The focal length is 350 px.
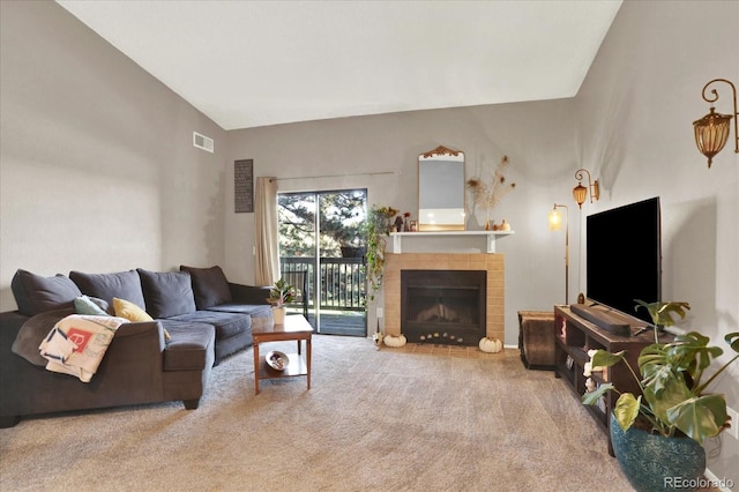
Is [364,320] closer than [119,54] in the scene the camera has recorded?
No

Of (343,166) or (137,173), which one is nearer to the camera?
(137,173)

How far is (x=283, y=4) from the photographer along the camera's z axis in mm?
2865

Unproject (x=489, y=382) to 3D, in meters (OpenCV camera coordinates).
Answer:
(1.06, 1.22, 3.11)

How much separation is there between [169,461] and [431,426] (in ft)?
5.19

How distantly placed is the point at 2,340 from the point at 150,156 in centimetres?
239

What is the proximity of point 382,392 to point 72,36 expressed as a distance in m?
4.24

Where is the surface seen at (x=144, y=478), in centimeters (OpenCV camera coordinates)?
(-116, 121, 181)

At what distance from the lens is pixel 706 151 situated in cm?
161

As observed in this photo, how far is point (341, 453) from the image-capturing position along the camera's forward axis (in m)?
2.04

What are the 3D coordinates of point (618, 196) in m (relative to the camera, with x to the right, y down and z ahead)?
(2.06, -0.41, 2.90)

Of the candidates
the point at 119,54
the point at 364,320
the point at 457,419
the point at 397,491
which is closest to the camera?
the point at 397,491

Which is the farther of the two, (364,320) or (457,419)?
(364,320)

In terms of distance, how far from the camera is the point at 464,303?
436cm

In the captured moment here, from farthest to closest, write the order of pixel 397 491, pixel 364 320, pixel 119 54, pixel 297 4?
pixel 364 320
pixel 119 54
pixel 297 4
pixel 397 491

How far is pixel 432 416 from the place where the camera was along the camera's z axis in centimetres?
248

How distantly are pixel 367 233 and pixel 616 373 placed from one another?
304 centimetres

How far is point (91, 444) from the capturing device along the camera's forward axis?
84.4 inches

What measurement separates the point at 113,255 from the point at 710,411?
15.2 feet

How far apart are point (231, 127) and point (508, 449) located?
204 inches

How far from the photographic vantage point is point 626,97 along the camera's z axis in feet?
8.93

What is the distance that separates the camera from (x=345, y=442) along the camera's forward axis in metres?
2.15

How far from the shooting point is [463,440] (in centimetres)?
216
